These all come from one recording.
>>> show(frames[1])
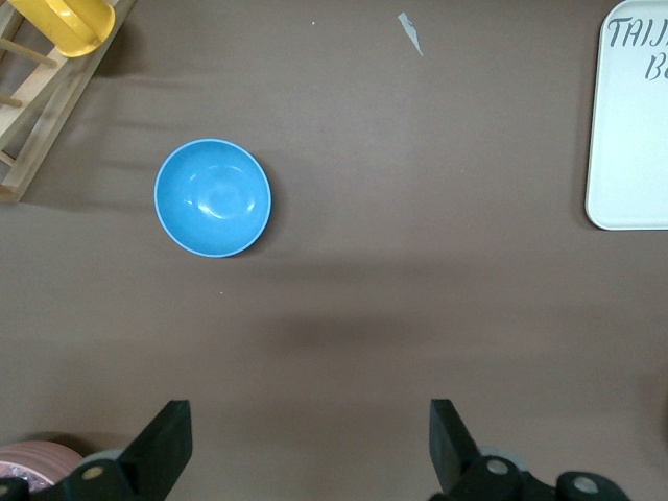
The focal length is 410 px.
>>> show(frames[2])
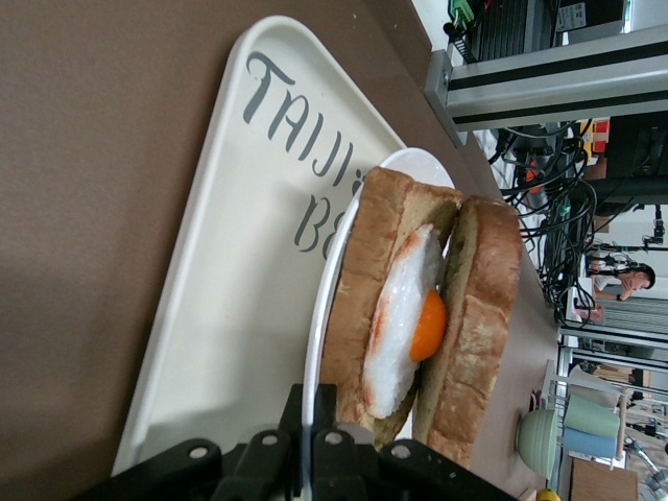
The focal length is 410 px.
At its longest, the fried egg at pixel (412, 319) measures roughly 87 millimetres.
